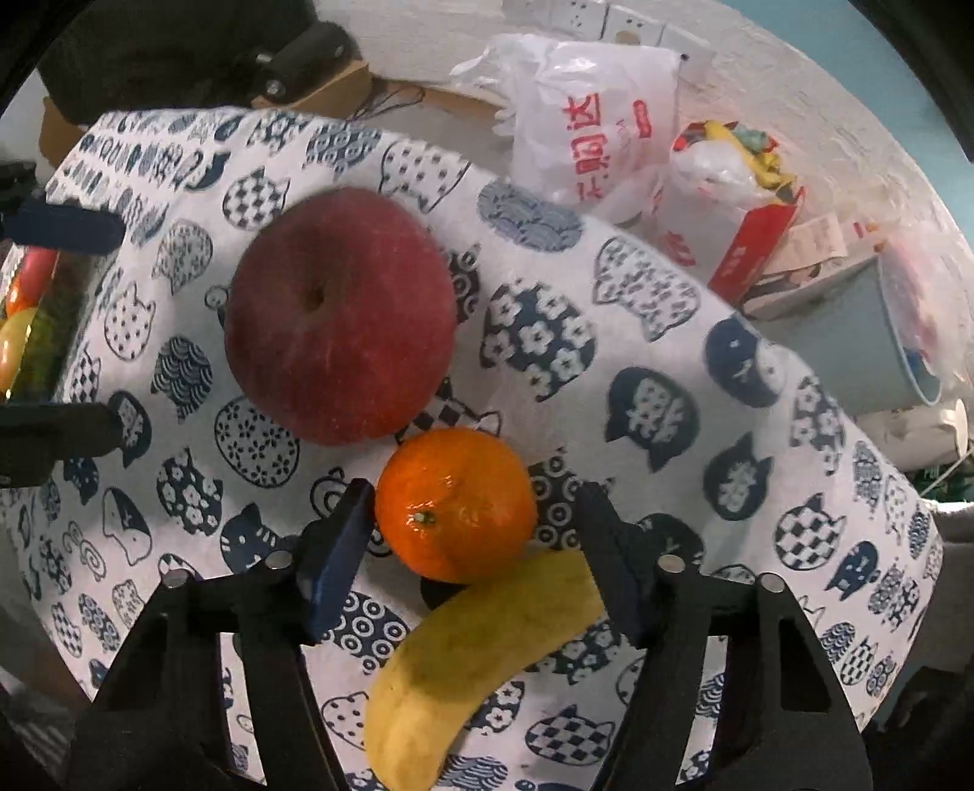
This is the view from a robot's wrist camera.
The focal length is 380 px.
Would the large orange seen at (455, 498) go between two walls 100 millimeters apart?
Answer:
yep
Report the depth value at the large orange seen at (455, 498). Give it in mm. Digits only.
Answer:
91
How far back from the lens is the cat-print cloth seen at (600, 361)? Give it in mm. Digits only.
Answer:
129
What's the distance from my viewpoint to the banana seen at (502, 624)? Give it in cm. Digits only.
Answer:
9.9
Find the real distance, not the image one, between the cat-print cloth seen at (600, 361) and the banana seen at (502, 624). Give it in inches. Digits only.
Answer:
3.7
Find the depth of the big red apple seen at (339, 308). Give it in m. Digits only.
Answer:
0.079
